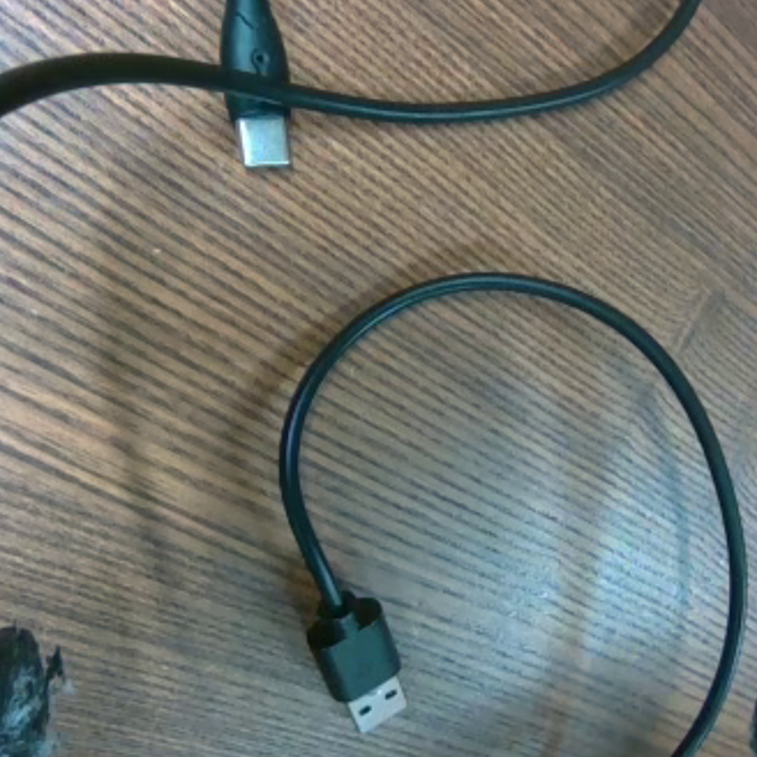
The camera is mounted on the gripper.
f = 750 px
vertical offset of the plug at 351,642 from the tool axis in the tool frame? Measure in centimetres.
3.0 cm down
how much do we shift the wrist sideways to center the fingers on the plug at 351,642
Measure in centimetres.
1.1 cm left
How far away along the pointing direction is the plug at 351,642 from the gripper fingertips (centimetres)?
3.7 cm
